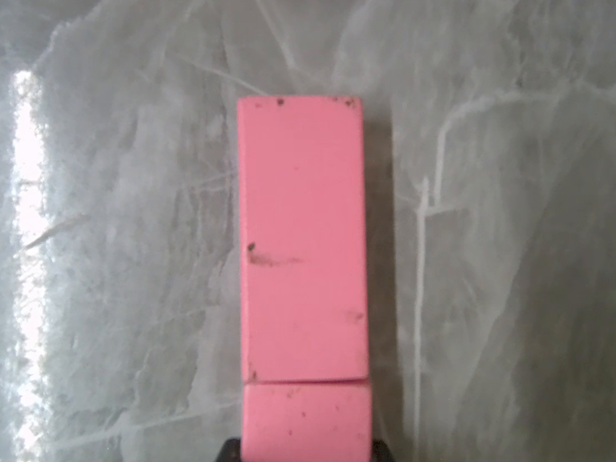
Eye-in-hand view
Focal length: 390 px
**For my lab report, what is the width of the pink block at pixel [301, 136] (cm)? Answer in a sentence.**
I'd say 2.8 cm.

**At what distance from the camera does the pink block at pixel [301, 136] appear (cm)? Answer in a sentence.**
I'd estimate 8.6 cm.

